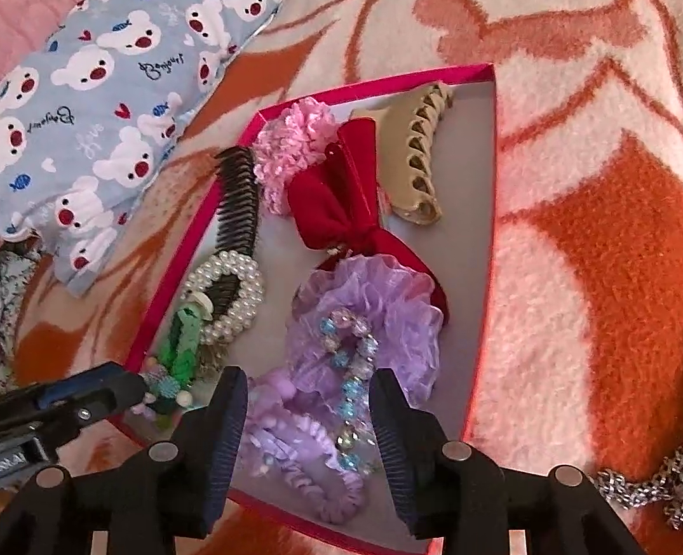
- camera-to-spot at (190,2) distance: 38.1cm
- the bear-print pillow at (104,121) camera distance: 34.7cm
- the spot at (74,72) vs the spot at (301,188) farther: the spot at (74,72)
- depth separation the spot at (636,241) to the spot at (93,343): 14.5cm
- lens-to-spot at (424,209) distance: 20.6cm
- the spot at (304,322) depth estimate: 17.1cm
